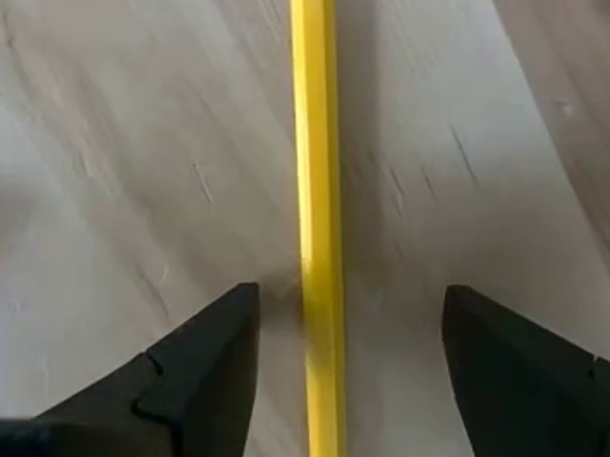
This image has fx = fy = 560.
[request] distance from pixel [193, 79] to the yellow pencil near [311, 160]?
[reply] 2.7 centimeters or so.
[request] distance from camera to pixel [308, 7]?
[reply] Pixel [308, 7] sits about 9.4 centimeters away.
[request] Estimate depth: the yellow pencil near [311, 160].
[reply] It's about 10.0 centimeters away.
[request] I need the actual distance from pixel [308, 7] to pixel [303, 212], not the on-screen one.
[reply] Somewhere around 3.6 centimeters.
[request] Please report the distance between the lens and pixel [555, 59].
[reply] Pixel [555, 59] sits about 10.1 centimeters away.
